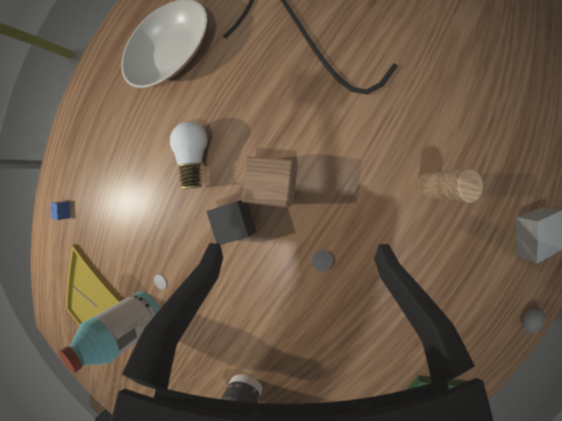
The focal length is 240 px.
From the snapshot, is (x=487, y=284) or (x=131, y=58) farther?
(x=131, y=58)

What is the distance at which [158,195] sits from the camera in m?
0.277

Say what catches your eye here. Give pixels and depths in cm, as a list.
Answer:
- bulb [189,152]: 22.7 cm
- block [231,222]: 23.1 cm
- cube [269,181]: 20.7 cm
- bottle [243,389]: 25.3 cm
- coin [321,260]: 24.5 cm

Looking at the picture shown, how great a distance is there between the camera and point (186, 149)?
0.738 ft

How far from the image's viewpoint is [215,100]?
25.2cm

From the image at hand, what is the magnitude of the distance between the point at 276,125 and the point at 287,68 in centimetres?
6.9

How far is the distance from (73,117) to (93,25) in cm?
208.4

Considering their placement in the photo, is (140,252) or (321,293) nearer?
(321,293)

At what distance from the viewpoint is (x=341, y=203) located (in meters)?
0.238

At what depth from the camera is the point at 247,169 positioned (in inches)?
8.25

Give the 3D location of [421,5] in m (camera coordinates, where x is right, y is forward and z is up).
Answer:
(0.183, 0.190, 0.268)

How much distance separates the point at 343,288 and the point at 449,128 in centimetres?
21.5

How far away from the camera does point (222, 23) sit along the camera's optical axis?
24.0 centimetres

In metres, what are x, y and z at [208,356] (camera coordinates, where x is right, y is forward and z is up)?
(-0.105, 0.290, -0.212)

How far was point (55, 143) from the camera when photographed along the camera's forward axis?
322 mm

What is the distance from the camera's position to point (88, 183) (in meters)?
0.304

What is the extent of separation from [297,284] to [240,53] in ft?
0.912
